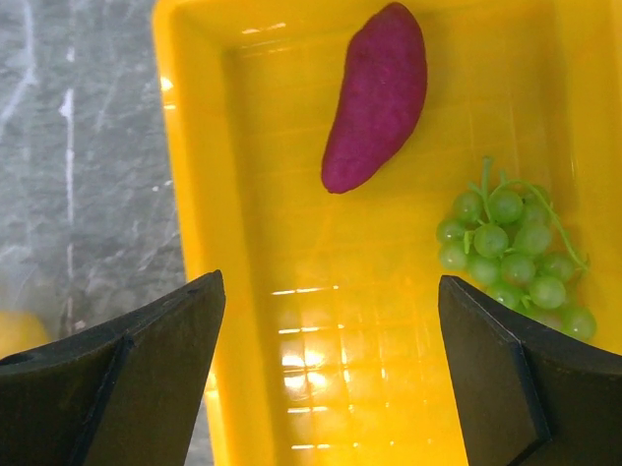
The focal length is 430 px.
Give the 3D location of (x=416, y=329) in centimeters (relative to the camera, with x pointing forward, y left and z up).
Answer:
(28.1, -7.1, -6.5)

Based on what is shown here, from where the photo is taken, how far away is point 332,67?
281 mm

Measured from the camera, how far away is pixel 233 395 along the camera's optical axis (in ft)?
0.84

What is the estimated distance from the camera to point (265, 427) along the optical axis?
29.3 centimetres

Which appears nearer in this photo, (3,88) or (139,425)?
(139,425)

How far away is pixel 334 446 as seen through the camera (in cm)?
29.9

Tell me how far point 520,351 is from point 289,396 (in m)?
0.25

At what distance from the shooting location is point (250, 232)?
0.980 ft

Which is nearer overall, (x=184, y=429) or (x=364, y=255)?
(x=184, y=429)

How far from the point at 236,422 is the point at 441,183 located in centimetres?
19.4

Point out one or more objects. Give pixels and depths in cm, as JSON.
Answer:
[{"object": "grapes", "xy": [508, 252], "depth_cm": 22.9}]

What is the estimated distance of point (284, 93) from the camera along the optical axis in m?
0.29

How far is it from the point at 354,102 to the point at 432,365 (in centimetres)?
17.7

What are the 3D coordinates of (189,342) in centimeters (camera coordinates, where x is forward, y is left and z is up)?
(12.1, 3.3, -3.0)

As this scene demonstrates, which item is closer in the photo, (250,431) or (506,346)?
(506,346)

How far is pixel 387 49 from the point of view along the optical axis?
8.97 inches

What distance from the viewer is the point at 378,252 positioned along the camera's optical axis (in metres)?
0.28

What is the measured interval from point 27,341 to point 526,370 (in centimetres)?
32.5
